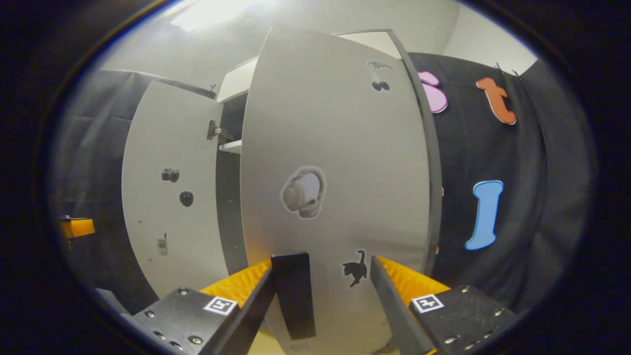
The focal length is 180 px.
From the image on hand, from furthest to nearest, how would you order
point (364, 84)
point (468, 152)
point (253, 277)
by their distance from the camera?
1. point (468, 152)
2. point (364, 84)
3. point (253, 277)

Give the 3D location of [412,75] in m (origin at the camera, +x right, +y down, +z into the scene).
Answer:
(0.175, -0.218, 0.241)

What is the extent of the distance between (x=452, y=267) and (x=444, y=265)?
4.6 centimetres

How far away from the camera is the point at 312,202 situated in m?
0.157

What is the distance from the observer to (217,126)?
0.426 metres

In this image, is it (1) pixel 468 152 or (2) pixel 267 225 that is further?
(1) pixel 468 152

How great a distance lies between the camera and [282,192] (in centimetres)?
14.9

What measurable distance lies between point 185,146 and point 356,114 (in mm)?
392

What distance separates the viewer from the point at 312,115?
0.166 m

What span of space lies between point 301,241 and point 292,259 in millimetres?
23

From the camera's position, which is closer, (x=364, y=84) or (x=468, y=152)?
(x=364, y=84)

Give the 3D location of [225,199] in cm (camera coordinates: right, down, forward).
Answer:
(-26.5, 7.0, 47.1)

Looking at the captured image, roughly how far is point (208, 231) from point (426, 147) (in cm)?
52.5

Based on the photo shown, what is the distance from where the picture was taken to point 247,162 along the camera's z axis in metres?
0.142

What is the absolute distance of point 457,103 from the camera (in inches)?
17.28

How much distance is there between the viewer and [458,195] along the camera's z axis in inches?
18.27

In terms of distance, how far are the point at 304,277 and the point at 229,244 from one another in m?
0.429

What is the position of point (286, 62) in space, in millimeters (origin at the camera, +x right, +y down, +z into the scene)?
(-35, -150, 161)

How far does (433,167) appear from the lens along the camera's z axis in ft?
0.745

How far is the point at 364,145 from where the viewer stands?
0.604ft

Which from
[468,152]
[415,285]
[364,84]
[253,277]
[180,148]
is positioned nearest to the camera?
[415,285]

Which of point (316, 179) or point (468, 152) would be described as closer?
point (316, 179)

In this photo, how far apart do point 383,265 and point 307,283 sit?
6.9cm
